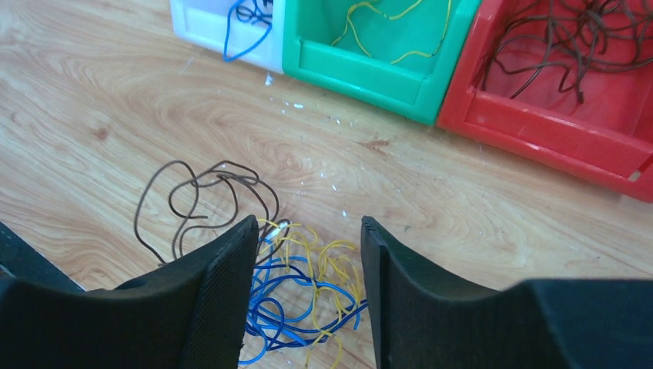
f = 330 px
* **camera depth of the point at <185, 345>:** 7 cm
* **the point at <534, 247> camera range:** 20 cm
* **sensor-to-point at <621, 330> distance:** 3 cm
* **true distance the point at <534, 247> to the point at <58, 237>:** 37 cm
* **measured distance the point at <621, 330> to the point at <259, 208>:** 23 cm
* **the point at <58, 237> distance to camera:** 29 cm
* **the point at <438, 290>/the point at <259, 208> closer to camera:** The point at <438, 290>
